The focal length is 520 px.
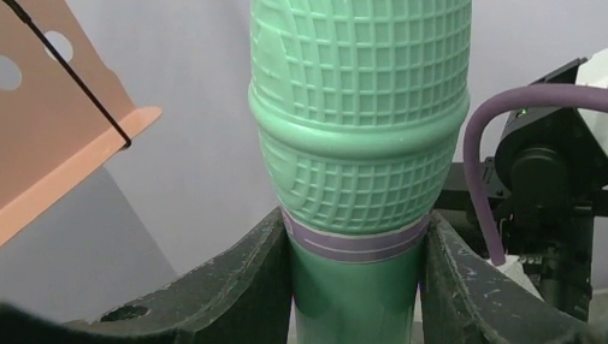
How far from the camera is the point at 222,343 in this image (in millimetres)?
79

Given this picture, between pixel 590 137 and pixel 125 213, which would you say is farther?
pixel 125 213

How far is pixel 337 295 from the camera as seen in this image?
0.121 metres

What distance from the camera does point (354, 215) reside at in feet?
0.341

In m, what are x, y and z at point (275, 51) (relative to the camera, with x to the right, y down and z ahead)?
(-0.005, -0.021, 0.091)

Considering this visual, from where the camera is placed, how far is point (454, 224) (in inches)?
13.77

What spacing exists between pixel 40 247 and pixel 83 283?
71 millimetres

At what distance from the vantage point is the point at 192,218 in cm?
75.6

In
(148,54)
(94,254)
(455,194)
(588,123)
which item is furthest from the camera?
(94,254)

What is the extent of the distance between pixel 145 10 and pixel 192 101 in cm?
11.5

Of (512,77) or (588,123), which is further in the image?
(512,77)

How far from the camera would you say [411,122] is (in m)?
0.091

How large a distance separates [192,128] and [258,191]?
11.7 cm

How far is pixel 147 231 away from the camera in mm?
792

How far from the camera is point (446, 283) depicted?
0.093m

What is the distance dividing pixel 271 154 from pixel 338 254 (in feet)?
0.088

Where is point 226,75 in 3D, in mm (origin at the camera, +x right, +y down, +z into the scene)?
(-88, -114, 628)

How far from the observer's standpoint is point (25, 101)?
0.316 m

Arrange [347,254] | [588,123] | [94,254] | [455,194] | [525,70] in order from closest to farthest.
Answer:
[347,254] → [588,123] → [455,194] → [525,70] → [94,254]

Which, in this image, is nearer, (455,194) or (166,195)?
(455,194)

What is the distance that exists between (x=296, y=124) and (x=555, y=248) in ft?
0.929

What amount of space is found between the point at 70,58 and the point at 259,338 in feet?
0.987

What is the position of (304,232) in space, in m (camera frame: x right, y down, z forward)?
(0.000, 0.013, 0.114)
